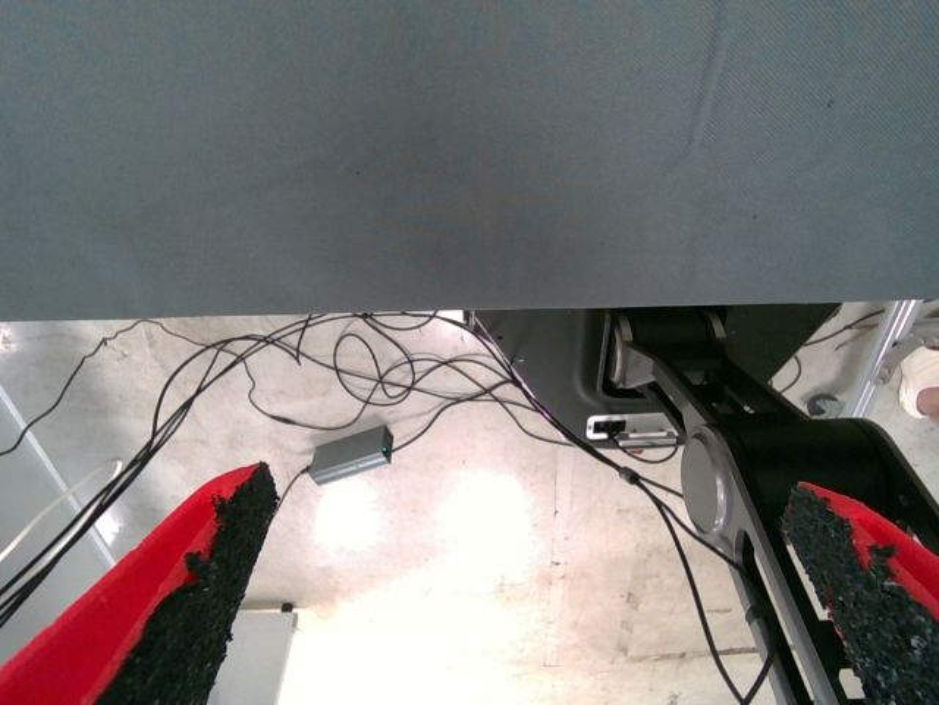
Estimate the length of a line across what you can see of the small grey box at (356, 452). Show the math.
True size ≈ 21.8 cm
Endpoints: (310, 467), (392, 442)
Size in pixels = √((392 − 310)² + (467 − 442)²) = 86 px
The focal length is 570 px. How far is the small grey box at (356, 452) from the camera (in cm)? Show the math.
Distance = focal length × true size / size in pixels = 570 × 21.8 / 86 = 144.5 cm
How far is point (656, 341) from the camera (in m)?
0.869
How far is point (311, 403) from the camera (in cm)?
141.5
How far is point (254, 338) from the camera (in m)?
1.295
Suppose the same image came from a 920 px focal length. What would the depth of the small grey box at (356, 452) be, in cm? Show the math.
Distance = focal length × true size / size in pixels = 920 × 21.8 / 86 = 233.2 cm
